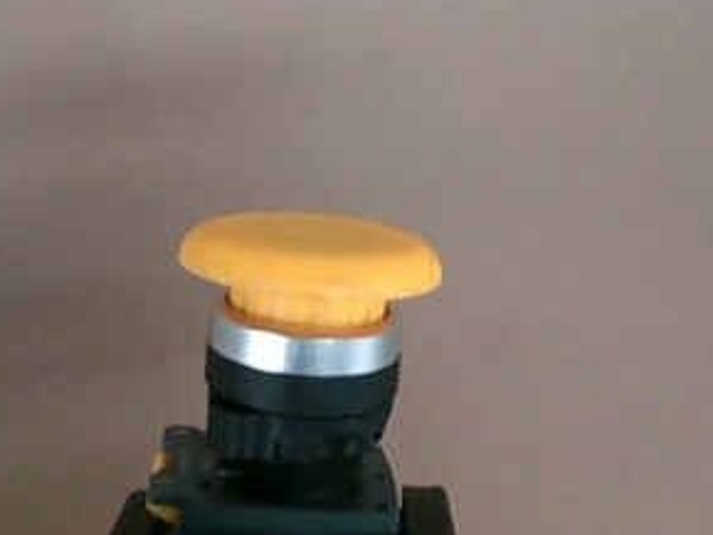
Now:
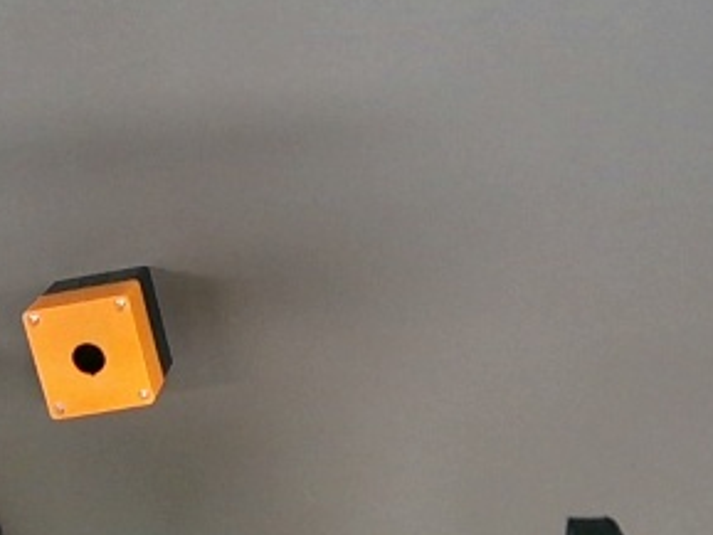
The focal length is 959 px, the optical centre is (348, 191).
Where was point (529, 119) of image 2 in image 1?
[700, 359]
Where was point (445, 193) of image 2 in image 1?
[590, 469]
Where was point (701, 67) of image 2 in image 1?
out of view
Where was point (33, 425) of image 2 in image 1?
out of view
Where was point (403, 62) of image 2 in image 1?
[524, 301]
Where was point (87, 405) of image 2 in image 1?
out of view
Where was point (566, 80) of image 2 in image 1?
out of view
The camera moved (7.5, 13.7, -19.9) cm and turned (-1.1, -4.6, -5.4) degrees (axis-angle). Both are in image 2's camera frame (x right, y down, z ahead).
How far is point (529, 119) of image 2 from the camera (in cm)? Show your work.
In image 1: (700, 359)
Lens distortion: small
With the camera's turn undone = (700, 359) rotated by (1.1, 4.6, 5.4) degrees = (771, 382)
Shift in y = 382 - 119 = 263 px
Pixels from centre = 382 - 191 = 191 px
Depth = (focal length * move down - pixels from centre * move ahead) / shift = (959 * 13.7 - 191 * (-19.9)) / 263 = (13138.3 - (-3800.9)) / 263 = 16939.2 / 263 = 64.4 cm
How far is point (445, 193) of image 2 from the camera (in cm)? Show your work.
In image 1: (590, 469)
Lens distortion: small
With the camera's turn undone = (590, 469) rotated by (1.1, 4.6, 5.4) degrees = (645, 481)
Shift in y = 481 - 193 = 288 px
Pixels from centre = 481 - 191 = 290 px
Depth = (focal length * move down - pixels from centre * move ahead) / shift = (959 * 13.7 - 290 * (-19.9)) / 288 = (13138.3 - (-5771)) / 288 = 18909.3 / 288 = 65.7 cm
